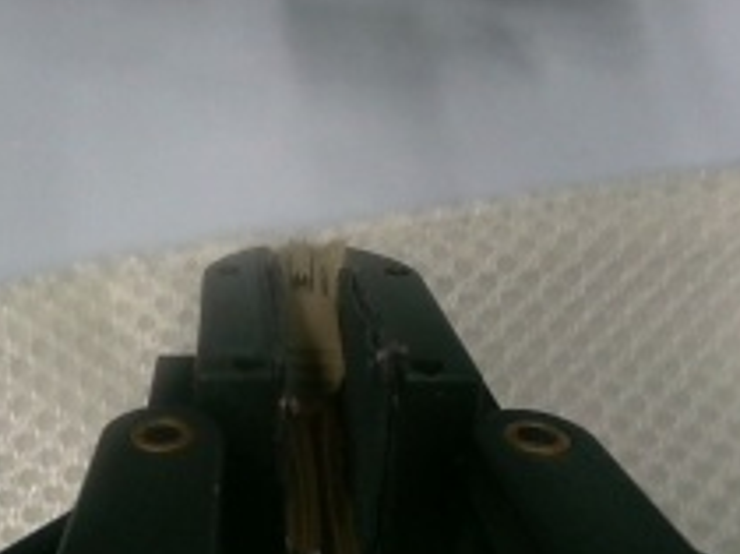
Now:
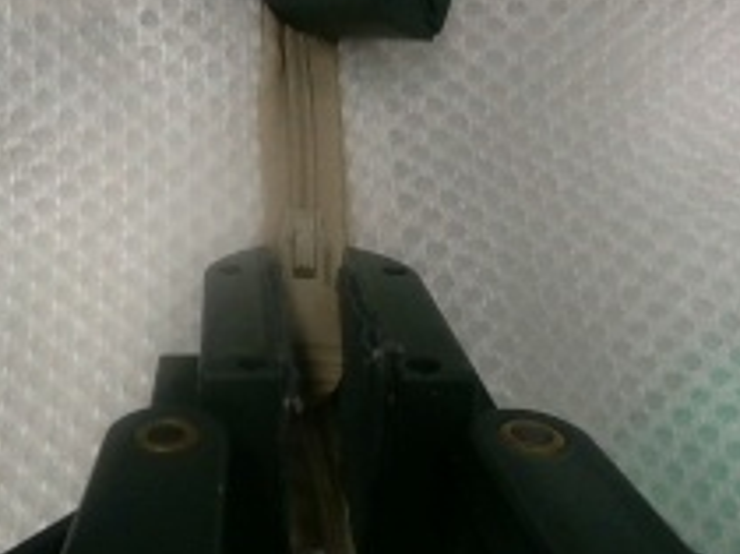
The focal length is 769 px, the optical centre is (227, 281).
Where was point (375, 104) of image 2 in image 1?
hidden
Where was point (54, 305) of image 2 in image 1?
out of view
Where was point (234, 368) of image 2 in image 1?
on the gripper
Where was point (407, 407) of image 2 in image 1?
on the gripper
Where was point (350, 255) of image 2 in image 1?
on the gripper
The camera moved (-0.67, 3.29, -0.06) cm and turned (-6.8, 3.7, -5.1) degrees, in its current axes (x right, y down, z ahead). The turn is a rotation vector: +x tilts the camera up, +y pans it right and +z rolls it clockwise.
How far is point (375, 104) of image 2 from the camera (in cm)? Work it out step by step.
In image 1: hidden, so can't triangulate
Estimated depth ≈ 12.0 cm
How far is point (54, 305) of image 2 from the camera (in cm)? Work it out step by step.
In image 1: out of view, so can't triangulate
Estimated depth ≈ 11.6 cm
